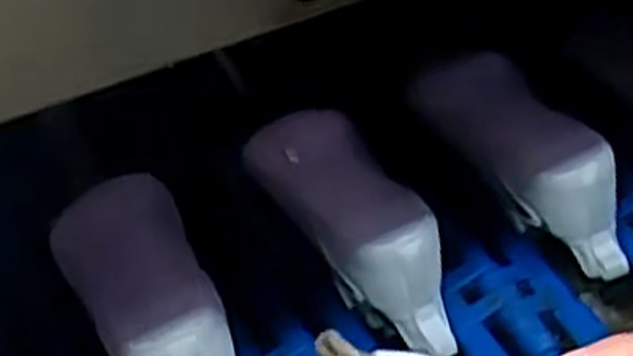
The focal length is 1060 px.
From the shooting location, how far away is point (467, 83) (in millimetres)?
765

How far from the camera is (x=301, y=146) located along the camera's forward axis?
0.744m

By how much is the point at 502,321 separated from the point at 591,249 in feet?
0.247

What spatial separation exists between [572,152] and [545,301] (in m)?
0.106

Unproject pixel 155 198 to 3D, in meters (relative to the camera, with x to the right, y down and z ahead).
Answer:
(-0.111, 0.014, 0.738)

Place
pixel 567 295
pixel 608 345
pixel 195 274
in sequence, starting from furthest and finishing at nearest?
pixel 567 295 > pixel 195 274 > pixel 608 345

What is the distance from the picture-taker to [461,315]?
0.711 m

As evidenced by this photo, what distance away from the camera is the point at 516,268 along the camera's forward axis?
73.7cm

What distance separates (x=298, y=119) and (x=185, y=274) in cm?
17.2

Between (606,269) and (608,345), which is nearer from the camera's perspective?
(608,345)

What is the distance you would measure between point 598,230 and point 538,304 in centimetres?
6.9

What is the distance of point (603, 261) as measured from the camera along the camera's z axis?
687mm

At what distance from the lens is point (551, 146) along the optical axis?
2.280ft

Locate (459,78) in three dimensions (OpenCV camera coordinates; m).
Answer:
(0.105, -0.073, 0.779)

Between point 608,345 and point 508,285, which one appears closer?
point 608,345

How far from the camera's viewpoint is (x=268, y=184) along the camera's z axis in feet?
2.384

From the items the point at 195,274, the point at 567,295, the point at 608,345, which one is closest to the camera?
the point at 608,345

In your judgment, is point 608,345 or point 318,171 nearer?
point 608,345

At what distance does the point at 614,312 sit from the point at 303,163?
27.0cm

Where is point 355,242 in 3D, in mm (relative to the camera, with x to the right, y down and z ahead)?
(24, 40, 651)

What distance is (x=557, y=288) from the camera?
28.77 inches

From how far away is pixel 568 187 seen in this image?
68.8cm
